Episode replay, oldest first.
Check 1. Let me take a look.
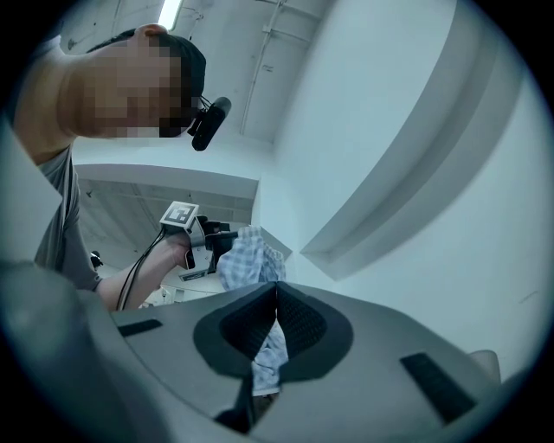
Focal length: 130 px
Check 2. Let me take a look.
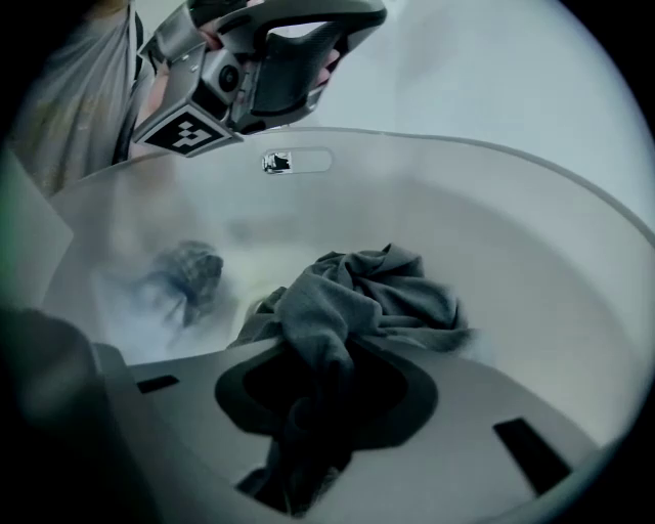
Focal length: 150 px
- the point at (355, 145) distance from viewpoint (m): 0.381
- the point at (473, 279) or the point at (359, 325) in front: point at (359, 325)
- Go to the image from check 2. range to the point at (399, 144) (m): 0.398
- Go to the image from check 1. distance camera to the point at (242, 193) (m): 1.057
